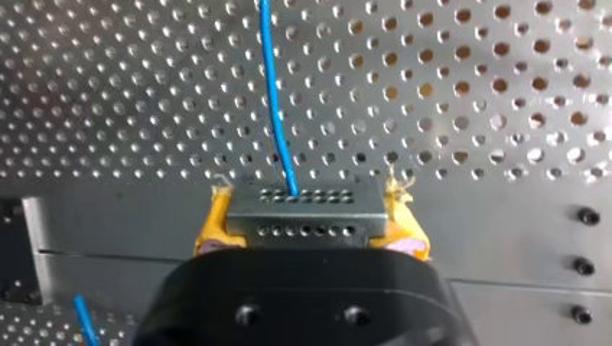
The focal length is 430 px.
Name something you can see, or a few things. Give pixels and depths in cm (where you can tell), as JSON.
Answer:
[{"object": "blue cable", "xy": [274, 92]}, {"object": "grey metal connector", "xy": [303, 211], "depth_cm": 11.3}]

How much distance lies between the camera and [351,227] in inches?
4.46

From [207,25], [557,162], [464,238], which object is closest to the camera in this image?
[557,162]

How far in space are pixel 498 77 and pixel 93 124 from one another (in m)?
0.286

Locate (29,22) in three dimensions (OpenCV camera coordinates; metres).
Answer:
(-0.210, -0.119, 0.331)

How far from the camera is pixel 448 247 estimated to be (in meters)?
0.270

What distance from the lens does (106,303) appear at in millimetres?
368

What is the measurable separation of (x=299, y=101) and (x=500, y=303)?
17.8cm

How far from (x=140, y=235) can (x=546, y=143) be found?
0.950ft

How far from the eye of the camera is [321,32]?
0.268 meters

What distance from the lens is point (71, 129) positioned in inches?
13.39

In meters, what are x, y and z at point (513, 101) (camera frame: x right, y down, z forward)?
(0.117, -0.043, 0.243)

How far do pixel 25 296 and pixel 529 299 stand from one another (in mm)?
407

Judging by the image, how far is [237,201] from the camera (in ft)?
0.392

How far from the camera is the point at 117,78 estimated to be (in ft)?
1.048

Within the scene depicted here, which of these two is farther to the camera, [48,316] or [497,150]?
[48,316]

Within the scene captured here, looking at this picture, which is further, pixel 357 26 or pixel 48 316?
pixel 48 316

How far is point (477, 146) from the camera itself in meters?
0.253
